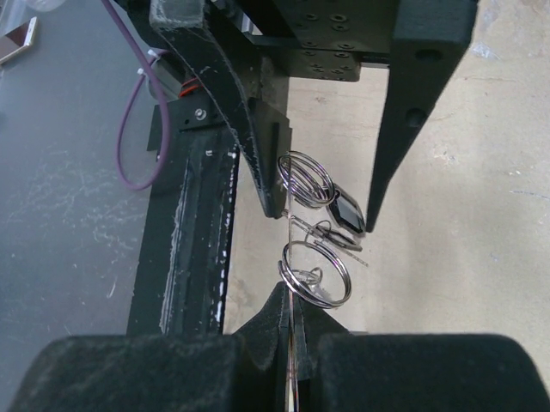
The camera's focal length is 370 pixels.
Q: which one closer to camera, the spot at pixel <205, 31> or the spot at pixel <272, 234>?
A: Closer: the spot at pixel <205, 31>
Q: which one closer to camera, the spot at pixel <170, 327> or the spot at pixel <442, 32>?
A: Closer: the spot at pixel <442, 32>
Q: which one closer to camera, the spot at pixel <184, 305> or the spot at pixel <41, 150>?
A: Closer: the spot at pixel <184, 305>
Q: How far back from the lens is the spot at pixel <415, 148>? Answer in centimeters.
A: That's 33.0 cm.
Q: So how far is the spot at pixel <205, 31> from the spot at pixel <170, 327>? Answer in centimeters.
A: Just about 32.5 cm.
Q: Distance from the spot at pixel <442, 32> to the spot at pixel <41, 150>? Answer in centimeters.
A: Somewhere around 61.4 cm.
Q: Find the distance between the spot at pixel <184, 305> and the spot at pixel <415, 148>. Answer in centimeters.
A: Roughly 27.1 cm in a straight line.
